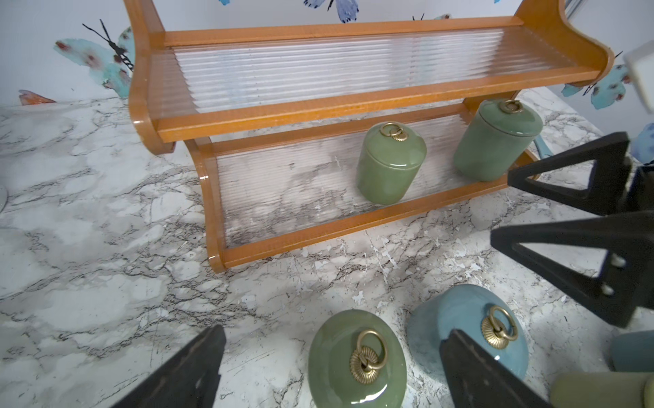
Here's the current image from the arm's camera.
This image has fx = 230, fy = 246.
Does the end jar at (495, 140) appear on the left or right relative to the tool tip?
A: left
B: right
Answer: B: right
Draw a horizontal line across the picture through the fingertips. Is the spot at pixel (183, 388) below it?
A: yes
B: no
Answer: A: yes
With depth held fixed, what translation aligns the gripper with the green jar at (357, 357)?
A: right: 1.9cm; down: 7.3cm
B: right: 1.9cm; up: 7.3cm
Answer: A: right: 1.9cm; down: 7.3cm
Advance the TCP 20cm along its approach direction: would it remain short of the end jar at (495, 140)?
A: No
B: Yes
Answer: B: Yes
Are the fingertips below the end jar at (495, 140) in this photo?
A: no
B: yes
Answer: B: yes
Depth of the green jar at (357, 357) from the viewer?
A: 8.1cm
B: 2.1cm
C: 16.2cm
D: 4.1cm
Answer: C: 16.2cm
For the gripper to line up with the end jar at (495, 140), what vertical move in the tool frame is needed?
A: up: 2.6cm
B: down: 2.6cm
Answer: A: up: 2.6cm
